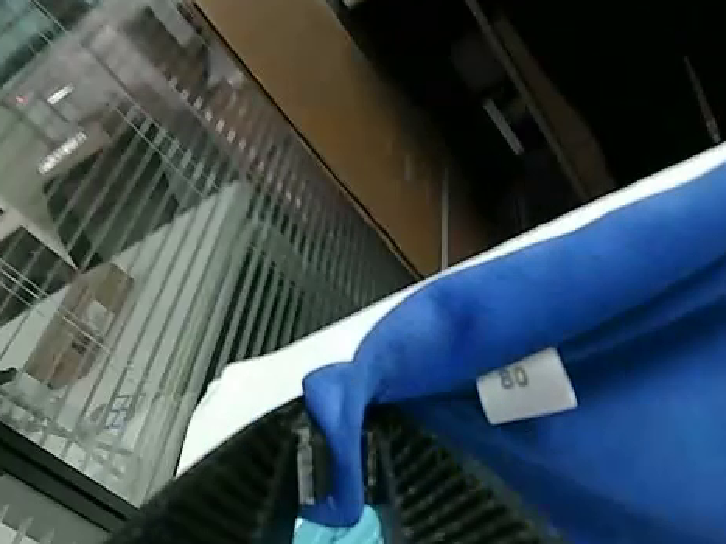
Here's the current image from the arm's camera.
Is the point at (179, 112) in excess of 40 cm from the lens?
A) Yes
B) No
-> A) Yes
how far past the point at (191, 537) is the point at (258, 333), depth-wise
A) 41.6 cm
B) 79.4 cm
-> B) 79.4 cm
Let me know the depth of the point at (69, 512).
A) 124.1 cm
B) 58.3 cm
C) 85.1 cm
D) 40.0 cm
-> B) 58.3 cm
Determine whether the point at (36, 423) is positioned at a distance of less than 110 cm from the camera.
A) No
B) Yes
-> B) Yes
